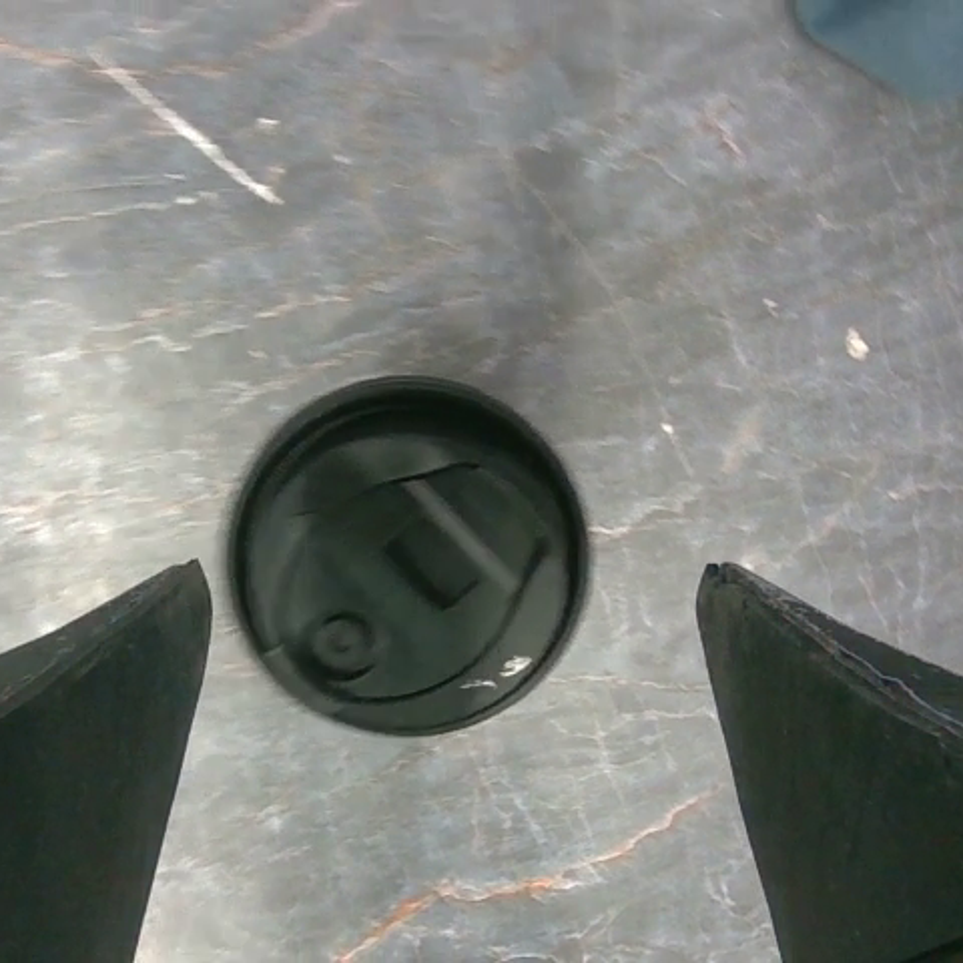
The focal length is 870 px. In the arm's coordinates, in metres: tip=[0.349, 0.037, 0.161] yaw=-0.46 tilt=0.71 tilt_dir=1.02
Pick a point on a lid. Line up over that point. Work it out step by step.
Lid: at (410, 536)
Where the gripper would land: (439, 527)
Gap right in the image ≈ -0.007 m
Gap up in the image ≈ -0.001 m
Image right, in the arm's axes = (cos(yaw), sin(yaw)) = (cos(-0.46), sin(-0.46)) = (0.896, -0.444)
Image up, in the arm's axes = (-sin(yaw), cos(yaw)) = (0.444, 0.896)
Move = gap right · image right + gap up · image up = -0.007 · (0.896, -0.444) + (-0.001) · (0.444, 0.896) = (-0.007, 0.002) m
New position = tip + move = (0.349, 0.037) + (-0.007, 0.002) = (0.342, 0.039) m
Distance to move = √((-0.007)² + 0.002²) = 0.007 m
Lined up to begin with (within 0.02 m)? 0.007 < 0.02, so yes
